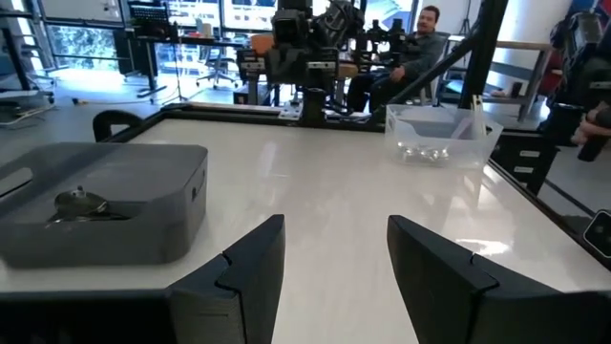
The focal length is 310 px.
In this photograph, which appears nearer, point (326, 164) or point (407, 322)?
point (407, 322)

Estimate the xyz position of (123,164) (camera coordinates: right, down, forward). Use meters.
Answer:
(-0.236, -0.013, 0.393)

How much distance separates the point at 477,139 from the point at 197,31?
11.335 feet

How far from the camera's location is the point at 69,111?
3.145 m

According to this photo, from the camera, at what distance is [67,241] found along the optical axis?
11.34 inches

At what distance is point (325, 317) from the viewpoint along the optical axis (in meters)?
0.271

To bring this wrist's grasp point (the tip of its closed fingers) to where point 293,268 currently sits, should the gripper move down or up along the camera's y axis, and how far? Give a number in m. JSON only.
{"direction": "down", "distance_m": 0.078}

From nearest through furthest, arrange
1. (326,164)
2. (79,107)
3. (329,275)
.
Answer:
(329,275) → (326,164) → (79,107)

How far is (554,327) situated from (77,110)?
159.29 inches

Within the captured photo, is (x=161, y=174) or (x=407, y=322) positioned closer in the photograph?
(x=407, y=322)

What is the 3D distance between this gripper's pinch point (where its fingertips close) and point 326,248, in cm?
25.5

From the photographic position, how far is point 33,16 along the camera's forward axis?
315.7 centimetres

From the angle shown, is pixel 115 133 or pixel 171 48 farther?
pixel 171 48

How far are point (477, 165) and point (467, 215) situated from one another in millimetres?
207

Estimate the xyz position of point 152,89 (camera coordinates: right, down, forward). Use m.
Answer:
(-1.783, -0.981, 3.513)

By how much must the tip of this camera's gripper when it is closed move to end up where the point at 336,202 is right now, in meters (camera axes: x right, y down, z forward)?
(0.031, 0.020, 0.342)

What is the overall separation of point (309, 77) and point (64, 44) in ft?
13.583

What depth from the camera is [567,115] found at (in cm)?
75.3

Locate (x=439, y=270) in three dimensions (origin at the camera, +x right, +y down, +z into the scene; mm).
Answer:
(31, 22, 72)

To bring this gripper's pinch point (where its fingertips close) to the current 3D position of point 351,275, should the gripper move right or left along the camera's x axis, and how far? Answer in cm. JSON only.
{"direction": "right", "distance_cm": 3.5}

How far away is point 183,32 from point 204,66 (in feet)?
1.300

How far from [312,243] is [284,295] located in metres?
0.084

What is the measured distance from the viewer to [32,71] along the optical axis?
3284mm

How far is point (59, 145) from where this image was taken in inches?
14.65

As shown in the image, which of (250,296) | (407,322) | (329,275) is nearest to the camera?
(250,296)

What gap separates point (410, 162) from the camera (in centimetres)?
59.7

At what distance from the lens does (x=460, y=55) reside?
0.674m
